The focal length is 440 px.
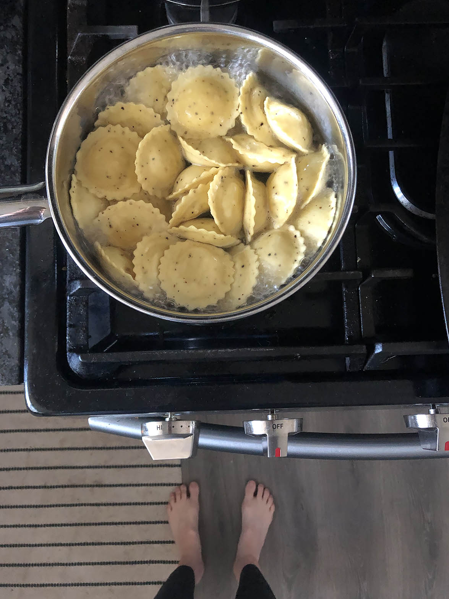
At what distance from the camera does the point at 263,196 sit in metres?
0.54

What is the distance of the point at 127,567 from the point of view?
3.80 ft

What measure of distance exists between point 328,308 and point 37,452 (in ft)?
3.09

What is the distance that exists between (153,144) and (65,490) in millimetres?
996

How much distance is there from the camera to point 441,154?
47cm

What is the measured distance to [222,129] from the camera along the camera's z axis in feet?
1.78

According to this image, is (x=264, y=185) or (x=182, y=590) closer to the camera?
(x=264, y=185)

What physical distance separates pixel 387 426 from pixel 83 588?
0.89m

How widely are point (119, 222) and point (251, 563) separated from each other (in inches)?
39.5

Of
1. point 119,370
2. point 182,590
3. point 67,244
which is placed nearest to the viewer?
point 67,244

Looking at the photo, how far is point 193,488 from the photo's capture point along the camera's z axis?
45.4 inches

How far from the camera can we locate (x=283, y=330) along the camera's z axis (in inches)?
22.7

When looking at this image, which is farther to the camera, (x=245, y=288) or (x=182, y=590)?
(x=182, y=590)

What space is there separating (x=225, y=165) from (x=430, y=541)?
1.15 m

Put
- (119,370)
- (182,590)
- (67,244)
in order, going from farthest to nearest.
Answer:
(182,590) > (119,370) > (67,244)

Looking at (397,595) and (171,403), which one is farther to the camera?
(397,595)

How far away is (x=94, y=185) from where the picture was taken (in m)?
0.53

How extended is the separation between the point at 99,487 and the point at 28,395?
0.75 metres

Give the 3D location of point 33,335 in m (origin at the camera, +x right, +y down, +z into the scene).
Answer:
(-0.23, 0.04, 0.54)

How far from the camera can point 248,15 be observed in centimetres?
59

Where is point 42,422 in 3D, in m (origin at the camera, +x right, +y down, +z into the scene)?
(-0.48, 0.32, 1.17)

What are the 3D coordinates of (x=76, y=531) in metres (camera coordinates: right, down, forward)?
(-0.39, 0.61, 1.16)

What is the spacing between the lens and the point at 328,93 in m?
0.49
